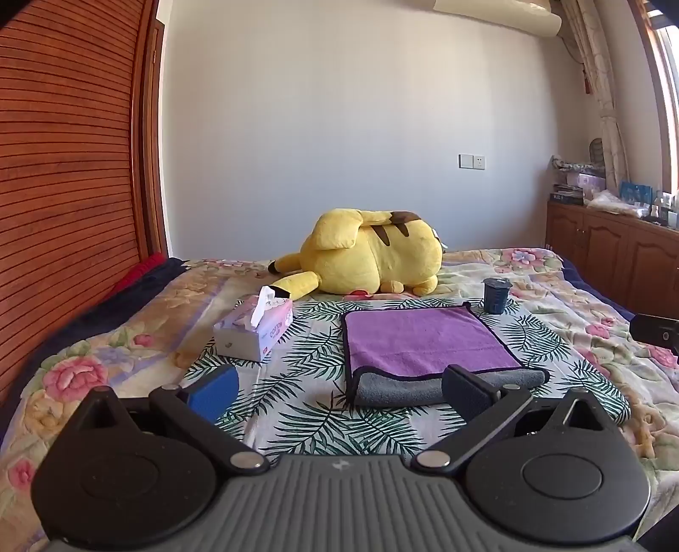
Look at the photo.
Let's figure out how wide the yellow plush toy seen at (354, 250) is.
about 21.3 centimeters
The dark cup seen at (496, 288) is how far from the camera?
about 62.0 centimeters
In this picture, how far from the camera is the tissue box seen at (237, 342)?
about 48.1 centimeters
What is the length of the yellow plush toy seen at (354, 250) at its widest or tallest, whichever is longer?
about 45.1 centimeters
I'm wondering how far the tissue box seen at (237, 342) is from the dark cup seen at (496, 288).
about 52.3 centimeters
